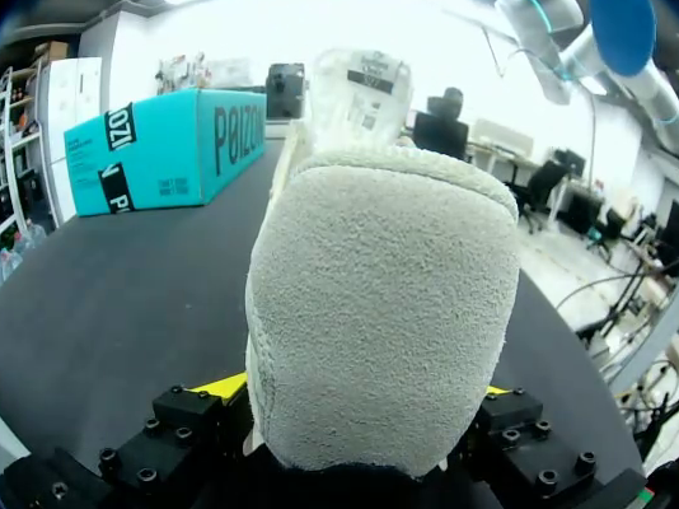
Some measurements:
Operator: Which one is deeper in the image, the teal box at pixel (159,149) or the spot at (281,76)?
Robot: the spot at (281,76)
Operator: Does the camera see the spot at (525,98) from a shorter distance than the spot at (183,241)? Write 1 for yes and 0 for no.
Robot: 0
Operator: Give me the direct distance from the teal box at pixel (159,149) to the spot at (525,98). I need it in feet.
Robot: around 13.9 ft
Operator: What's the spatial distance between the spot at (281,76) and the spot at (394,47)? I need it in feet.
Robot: around 4.3 ft
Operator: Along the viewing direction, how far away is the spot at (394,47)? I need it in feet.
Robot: around 7.6 ft
